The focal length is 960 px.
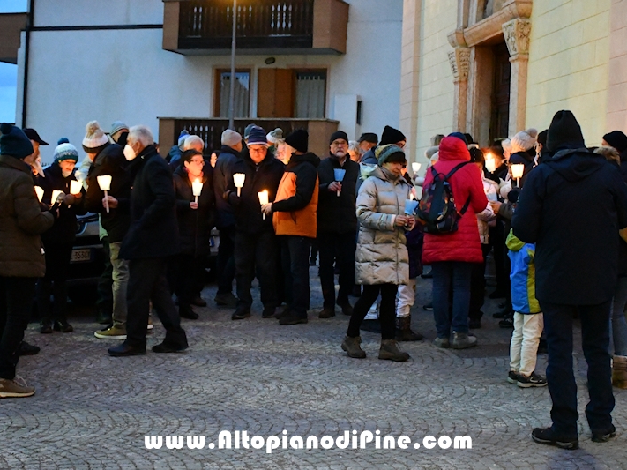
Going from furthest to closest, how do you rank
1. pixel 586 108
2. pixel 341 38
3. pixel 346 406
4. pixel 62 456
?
pixel 341 38, pixel 586 108, pixel 346 406, pixel 62 456

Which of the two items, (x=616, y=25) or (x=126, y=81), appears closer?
(x=616, y=25)

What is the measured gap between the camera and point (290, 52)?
99.1 feet

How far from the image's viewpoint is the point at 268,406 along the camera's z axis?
6596 mm

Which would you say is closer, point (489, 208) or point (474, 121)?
point (489, 208)

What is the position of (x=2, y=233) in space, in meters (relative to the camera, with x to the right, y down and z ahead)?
(-2.23, -0.01, 6.87)

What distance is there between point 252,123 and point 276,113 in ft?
3.13

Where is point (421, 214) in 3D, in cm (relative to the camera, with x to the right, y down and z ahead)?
(98, -18, 871)

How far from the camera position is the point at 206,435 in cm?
582

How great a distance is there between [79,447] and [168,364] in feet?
8.17

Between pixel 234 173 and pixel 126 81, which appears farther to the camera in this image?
pixel 126 81

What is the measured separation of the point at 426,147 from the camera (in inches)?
715

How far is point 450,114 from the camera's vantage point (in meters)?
17.2

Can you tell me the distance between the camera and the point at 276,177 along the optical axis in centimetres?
1061

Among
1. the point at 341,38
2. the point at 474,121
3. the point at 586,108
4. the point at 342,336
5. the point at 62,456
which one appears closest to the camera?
the point at 62,456

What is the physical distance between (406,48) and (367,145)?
883 centimetres

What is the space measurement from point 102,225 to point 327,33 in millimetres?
20514

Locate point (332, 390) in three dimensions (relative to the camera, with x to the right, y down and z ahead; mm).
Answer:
(143, 1147, 7095)

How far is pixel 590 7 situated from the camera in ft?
38.8

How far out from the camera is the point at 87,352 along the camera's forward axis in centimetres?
849

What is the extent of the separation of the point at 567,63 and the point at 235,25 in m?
18.6

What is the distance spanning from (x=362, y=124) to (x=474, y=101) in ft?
43.9

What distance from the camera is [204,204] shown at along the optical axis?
1089 centimetres
